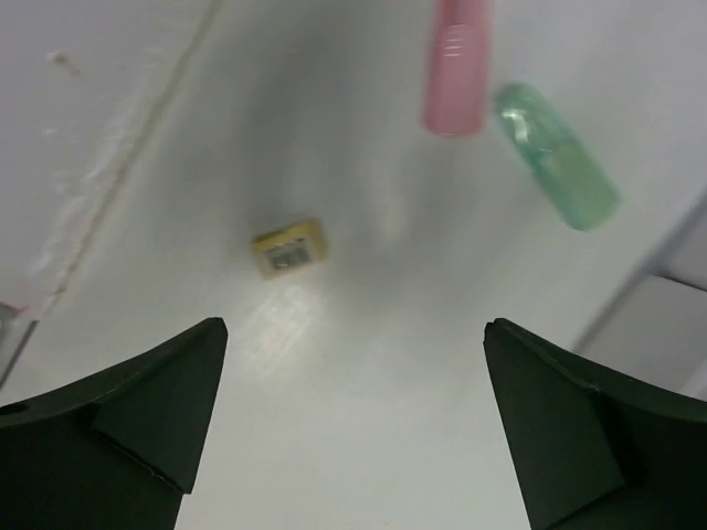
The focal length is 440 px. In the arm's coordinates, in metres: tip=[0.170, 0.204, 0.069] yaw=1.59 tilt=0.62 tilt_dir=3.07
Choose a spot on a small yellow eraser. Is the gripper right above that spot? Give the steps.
Small yellow eraser: pixel (293, 247)
Where the gripper would land: (343, 273)
Offset right in the picture ≈ -0.026 m
Offset up in the picture ≈ 0.015 m
Picture right, in the arm's axes = (cos(yaw), sin(yaw)) = (cos(1.59), sin(1.59)) = (-0.019, 1.000)
Picture up, in the arm's axes = (-sin(yaw), cos(yaw)) = (-1.000, -0.019)
Move = offset right × picture right + offset up × picture up = -0.026 × (-0.019, 1.000) + 0.015 × (-1.000, -0.019) = (-0.015, -0.026) m
New position = tip + move = (0.170, 0.204) + (-0.015, -0.026) = (0.155, 0.178) m
Length of the move = √((-0.015)² + (-0.026)²) = 0.030 m
Lined up (within 0.02 m)? 0.030 ≥ 0.02, so no
